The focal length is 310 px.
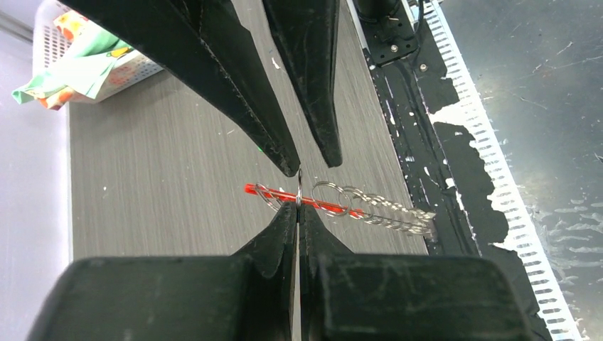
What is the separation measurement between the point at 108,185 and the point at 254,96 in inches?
27.11

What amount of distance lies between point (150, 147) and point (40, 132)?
31.1cm

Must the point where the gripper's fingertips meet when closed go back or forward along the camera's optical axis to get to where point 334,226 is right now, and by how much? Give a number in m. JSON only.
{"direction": "forward", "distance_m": 0.320}

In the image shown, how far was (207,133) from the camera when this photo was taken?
587mm

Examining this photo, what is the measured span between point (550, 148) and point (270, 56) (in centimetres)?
45.0

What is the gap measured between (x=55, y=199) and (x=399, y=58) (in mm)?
785

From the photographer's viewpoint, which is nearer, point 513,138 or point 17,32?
point 513,138

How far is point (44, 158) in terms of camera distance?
70.2cm

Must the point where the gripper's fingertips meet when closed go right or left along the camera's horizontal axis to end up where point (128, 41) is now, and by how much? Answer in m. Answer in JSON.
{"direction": "left", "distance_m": 0.041}

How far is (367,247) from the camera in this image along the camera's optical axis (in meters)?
0.447

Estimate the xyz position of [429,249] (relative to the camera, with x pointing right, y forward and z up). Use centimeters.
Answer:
(17.5, 41.7, -10.4)

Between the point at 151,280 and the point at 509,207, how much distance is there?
1.496ft

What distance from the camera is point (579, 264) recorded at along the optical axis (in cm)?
35.5

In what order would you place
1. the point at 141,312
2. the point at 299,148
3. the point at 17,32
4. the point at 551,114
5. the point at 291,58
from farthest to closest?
the point at 17,32
the point at 299,148
the point at 551,114
the point at 291,58
the point at 141,312

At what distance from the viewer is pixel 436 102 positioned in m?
0.444

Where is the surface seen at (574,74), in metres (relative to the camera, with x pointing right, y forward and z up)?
(0.349, 0.389, 0.125)

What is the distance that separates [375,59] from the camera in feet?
1.592

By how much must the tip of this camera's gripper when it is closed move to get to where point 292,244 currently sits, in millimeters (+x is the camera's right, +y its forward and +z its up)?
(0, -54, -5)

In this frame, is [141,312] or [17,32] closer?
[141,312]

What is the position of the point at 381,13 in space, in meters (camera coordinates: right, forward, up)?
(0.126, 0.481, 0.250)

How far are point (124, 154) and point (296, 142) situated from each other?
1.311 ft

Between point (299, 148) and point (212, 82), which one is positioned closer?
point (212, 82)

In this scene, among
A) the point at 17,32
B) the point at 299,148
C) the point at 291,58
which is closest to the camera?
the point at 291,58

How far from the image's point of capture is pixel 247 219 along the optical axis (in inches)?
20.65

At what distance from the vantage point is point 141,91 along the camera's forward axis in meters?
0.673

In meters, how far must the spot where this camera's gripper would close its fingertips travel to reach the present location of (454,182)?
0.343

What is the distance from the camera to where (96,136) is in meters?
0.702
